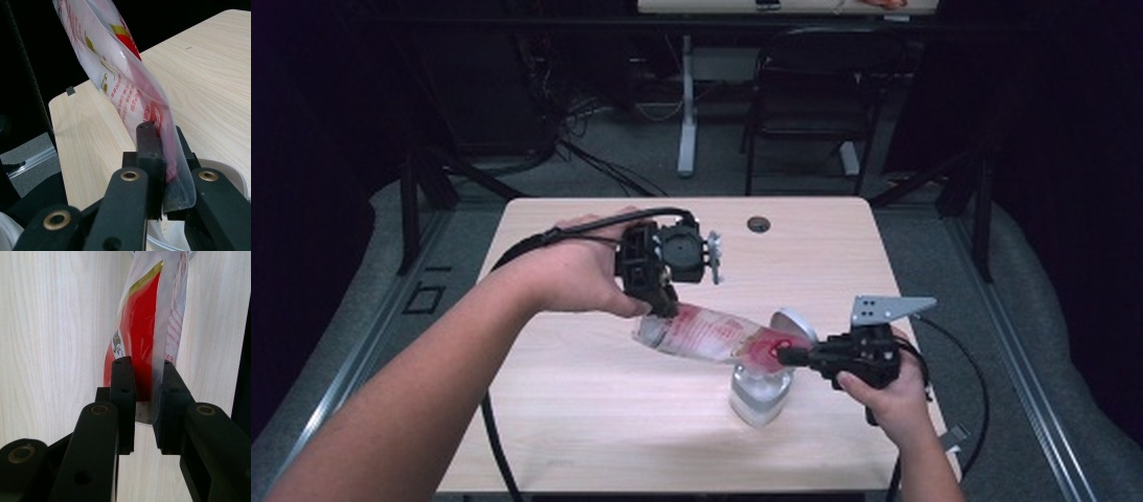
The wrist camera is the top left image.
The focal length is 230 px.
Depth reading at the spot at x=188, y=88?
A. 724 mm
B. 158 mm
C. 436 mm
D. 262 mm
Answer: C
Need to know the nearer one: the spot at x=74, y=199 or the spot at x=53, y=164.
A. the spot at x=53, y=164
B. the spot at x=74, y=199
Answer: B
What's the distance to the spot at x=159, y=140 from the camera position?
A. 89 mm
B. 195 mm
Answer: A
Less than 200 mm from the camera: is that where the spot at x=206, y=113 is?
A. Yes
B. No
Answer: B
